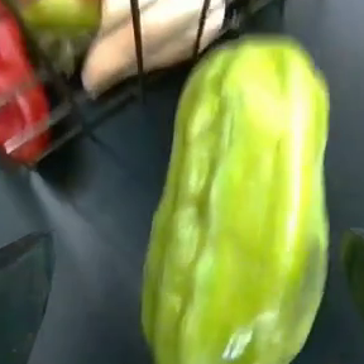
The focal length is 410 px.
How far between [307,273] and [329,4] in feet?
0.419

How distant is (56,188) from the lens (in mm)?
160

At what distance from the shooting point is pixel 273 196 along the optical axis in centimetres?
10.5

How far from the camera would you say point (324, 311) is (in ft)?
0.474

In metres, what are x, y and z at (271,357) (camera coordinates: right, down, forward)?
(0.022, 0.044, 0.104)

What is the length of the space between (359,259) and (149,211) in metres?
0.079

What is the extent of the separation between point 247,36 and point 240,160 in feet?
0.299

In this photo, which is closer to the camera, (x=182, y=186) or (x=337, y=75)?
(x=182, y=186)

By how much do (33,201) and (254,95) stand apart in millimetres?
97

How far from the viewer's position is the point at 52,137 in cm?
16.4

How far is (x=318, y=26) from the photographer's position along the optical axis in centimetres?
17.7

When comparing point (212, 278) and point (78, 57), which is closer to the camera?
point (212, 278)

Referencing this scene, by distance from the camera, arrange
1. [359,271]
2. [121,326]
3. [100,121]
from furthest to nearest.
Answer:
[100,121]
[121,326]
[359,271]

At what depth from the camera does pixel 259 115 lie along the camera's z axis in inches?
4.32

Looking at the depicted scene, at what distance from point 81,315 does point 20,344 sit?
63 mm

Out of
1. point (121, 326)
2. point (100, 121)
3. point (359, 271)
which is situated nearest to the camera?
point (359, 271)

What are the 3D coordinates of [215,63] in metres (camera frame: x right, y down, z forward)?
(0.010, -0.035, 0.121)

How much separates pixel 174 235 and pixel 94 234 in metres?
0.056

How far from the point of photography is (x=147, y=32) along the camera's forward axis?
143 mm

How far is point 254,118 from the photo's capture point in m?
0.110

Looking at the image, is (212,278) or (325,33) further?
(325,33)

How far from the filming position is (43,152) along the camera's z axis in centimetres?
15.9

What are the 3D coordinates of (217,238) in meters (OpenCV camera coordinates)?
(0.009, 0.014, 0.104)
